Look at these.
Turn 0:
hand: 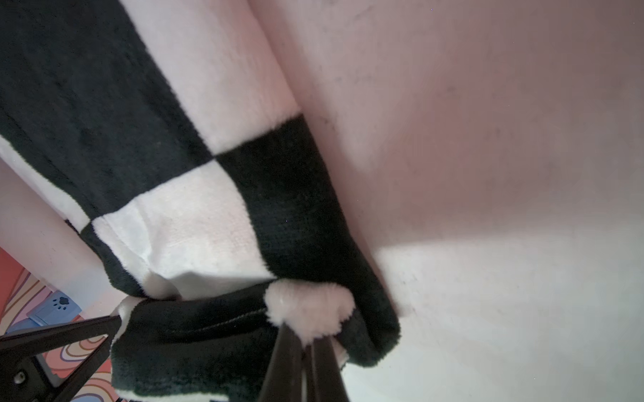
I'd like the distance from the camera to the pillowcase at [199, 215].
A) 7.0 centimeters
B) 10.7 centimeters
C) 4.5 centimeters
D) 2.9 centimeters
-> B) 10.7 centimeters
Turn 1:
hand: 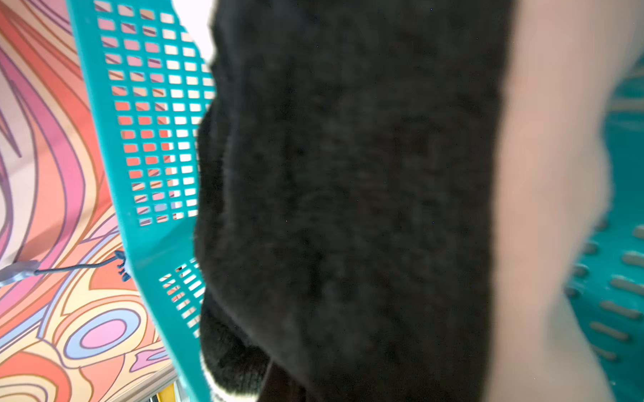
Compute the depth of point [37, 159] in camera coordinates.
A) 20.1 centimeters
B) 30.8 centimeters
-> B) 30.8 centimeters
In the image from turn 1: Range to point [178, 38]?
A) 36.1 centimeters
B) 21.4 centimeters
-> B) 21.4 centimeters
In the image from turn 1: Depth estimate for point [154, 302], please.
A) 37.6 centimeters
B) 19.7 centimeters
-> B) 19.7 centimeters
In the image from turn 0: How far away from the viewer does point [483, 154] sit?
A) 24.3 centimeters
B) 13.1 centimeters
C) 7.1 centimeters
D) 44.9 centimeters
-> C) 7.1 centimeters
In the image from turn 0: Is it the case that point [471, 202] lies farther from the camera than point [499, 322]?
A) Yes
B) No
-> B) No
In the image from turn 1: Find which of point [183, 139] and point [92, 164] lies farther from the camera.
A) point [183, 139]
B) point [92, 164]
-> B) point [92, 164]
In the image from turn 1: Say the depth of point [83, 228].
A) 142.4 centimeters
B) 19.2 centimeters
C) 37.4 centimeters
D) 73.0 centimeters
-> C) 37.4 centimeters
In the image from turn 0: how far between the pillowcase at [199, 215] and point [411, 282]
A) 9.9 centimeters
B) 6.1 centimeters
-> A) 9.9 centimeters
